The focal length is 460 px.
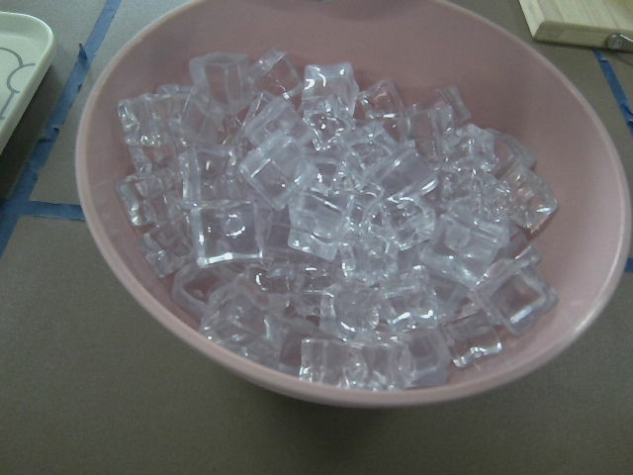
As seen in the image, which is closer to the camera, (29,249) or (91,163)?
(91,163)

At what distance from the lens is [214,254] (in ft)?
0.583

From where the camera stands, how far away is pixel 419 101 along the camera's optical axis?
0.250 meters

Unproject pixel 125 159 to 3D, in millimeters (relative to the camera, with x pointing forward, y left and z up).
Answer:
(181, 75, 32)

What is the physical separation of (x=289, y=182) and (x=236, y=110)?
0.053 meters

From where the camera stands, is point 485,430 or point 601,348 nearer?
point 485,430

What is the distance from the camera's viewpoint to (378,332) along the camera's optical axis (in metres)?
0.179

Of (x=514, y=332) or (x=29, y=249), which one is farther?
(x=29, y=249)

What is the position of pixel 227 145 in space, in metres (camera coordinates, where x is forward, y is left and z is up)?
(0.210, 0.041, 0.043)

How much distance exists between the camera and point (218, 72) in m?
0.213

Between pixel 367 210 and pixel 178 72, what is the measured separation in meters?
0.106

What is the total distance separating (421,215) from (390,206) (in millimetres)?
14

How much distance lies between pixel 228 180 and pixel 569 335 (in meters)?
0.138

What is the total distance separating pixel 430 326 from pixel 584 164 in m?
0.096

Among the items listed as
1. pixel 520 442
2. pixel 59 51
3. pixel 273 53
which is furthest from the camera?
pixel 59 51

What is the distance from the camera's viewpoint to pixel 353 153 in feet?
0.704

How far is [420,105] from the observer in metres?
0.245

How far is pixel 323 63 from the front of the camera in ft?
0.805

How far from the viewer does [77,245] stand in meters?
0.241

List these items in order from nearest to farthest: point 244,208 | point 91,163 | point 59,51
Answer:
point 91,163, point 244,208, point 59,51

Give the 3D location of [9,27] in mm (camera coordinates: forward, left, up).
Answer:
(314, 212, 147)

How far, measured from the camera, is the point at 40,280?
0.750ft

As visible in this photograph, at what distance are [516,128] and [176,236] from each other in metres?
0.168
